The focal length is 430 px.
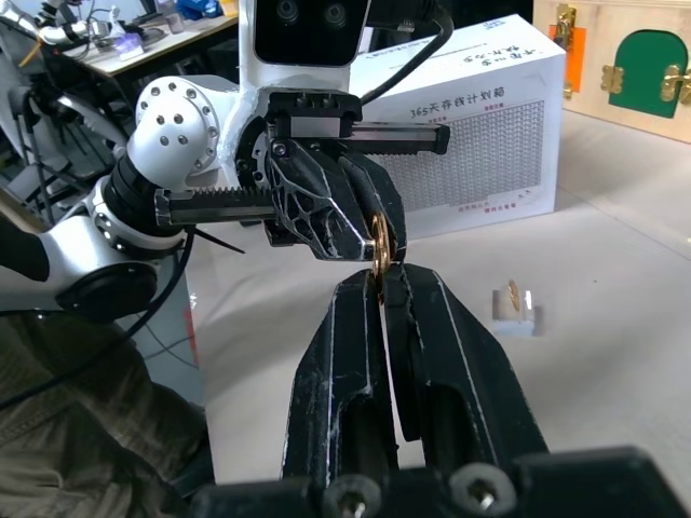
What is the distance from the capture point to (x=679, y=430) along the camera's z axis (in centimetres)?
25.4

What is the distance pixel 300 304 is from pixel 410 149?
0.22 metres

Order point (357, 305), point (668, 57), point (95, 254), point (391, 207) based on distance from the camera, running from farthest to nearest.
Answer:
1. point (668, 57)
2. point (95, 254)
3. point (391, 207)
4. point (357, 305)

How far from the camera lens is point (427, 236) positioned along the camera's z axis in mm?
419

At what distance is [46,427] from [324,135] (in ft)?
1.85

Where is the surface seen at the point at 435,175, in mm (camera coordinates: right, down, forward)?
(83, -72, 370)

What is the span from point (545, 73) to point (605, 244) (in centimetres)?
17.3

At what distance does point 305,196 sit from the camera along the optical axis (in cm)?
13.8

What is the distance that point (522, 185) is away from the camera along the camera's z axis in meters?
0.37

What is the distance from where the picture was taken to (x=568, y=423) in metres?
0.27

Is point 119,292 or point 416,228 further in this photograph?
point 416,228

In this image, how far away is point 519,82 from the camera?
0.32 metres

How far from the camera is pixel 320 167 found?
0.14 m

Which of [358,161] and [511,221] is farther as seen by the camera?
[511,221]

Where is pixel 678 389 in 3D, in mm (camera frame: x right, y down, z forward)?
(220, 85, 272)

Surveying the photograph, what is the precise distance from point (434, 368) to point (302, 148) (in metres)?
0.11

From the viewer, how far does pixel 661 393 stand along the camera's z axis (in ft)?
0.89

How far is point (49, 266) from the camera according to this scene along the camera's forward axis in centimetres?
28.6

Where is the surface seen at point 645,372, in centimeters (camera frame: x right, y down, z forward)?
(20.6, 7.8, 28.3)

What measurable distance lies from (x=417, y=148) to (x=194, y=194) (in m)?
0.10

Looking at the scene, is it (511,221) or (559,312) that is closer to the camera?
(559,312)

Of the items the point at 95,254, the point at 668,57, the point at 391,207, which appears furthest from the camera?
the point at 668,57
